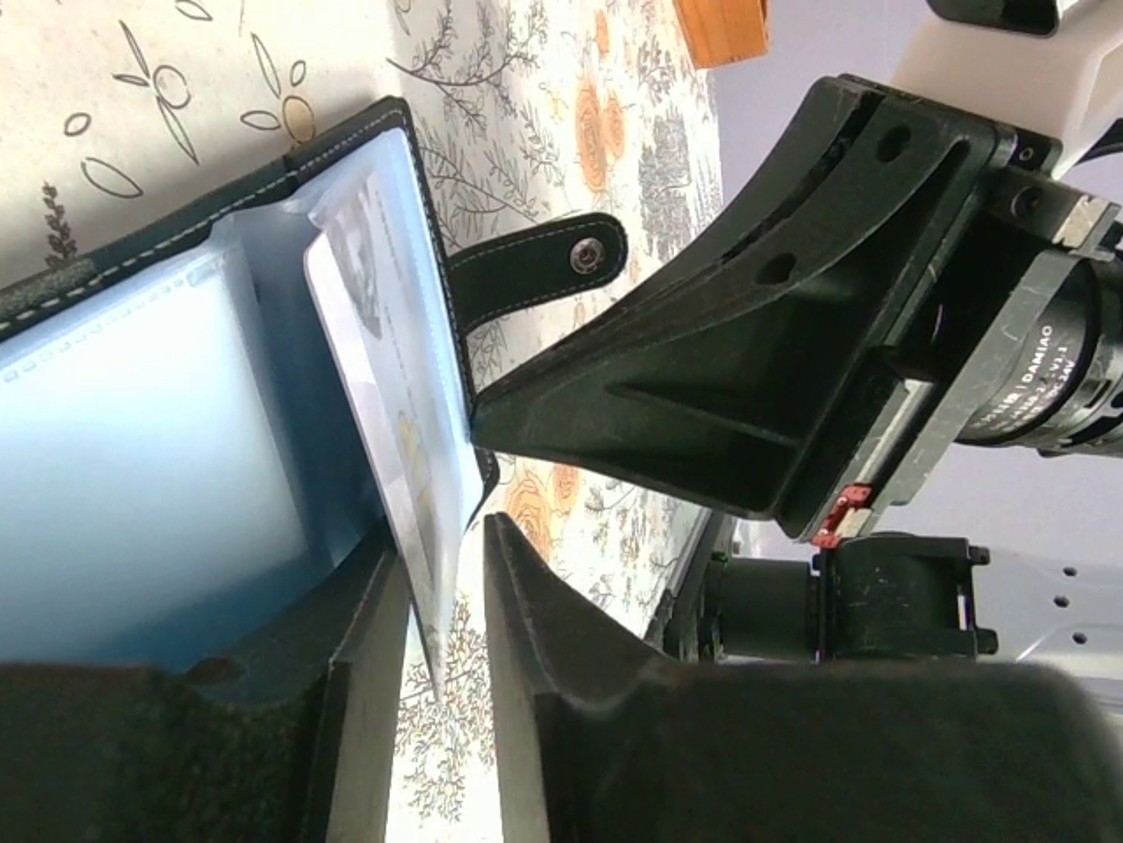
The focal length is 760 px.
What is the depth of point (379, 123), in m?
0.159
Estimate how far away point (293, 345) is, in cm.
13.0
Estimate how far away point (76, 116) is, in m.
0.102
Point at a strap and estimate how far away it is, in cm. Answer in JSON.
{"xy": [557, 259], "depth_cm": 18.8}
